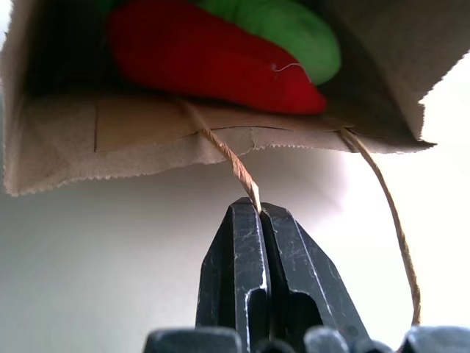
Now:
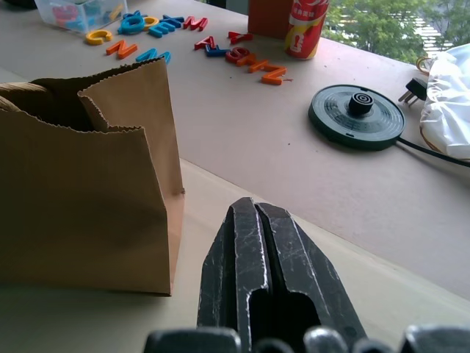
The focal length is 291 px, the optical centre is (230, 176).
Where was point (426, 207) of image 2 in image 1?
out of view
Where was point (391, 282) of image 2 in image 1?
out of view
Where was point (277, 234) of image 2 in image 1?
on the gripper
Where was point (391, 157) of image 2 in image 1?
out of view
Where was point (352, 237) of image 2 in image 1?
out of view
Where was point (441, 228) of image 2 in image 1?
out of view
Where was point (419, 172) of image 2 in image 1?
out of view
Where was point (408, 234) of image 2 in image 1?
out of view
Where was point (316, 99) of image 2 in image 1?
out of view
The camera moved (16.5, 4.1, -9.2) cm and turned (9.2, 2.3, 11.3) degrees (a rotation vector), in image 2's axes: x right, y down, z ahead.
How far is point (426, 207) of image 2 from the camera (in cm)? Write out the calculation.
In image 1: out of view, so can't triangulate
Depth by eye: about 25.3 cm
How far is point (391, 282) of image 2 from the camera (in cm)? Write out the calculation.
In image 1: out of view, so can't triangulate
Depth by eye: about 21.2 cm
